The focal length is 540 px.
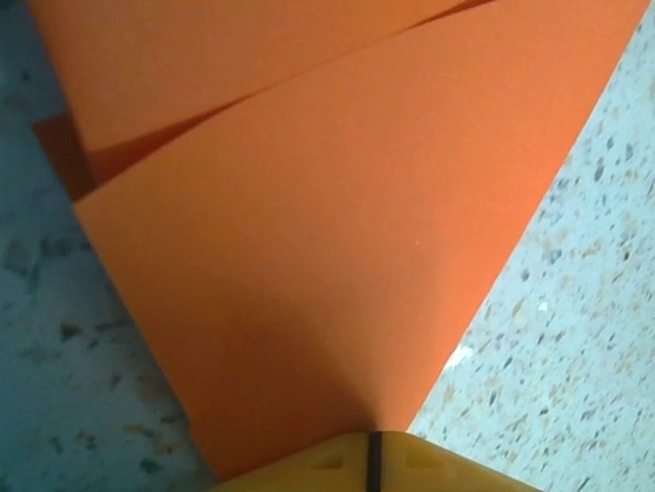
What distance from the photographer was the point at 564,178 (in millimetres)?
98

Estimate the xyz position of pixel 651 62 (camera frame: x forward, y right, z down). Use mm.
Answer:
(101, 63, -36)

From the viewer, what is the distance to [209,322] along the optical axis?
6.4cm

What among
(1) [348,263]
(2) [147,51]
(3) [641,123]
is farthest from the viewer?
(3) [641,123]

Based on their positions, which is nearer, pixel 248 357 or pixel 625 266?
pixel 248 357

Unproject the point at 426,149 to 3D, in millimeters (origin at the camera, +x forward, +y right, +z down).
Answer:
(72, 13, -13)

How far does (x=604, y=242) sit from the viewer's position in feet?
0.368

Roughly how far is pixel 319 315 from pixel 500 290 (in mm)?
42

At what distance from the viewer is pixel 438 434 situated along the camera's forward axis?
10.3 centimetres

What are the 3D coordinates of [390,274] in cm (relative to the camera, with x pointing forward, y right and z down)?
(7.6, 0.9, 0.4)

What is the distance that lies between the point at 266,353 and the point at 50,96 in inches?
1.47

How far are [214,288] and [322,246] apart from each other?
14 millimetres

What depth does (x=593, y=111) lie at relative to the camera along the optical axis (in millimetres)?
96

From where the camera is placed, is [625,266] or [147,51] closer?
[147,51]

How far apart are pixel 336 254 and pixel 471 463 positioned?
0.116ft

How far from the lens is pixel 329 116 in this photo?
6.3 cm

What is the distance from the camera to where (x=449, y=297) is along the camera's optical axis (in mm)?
86

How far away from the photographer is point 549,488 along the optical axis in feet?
0.446

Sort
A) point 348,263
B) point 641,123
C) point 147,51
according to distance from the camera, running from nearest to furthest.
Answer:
point 147,51
point 348,263
point 641,123

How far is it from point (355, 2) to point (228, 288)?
0.035 meters

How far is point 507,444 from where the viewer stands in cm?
11.7

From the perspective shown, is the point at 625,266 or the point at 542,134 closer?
the point at 542,134
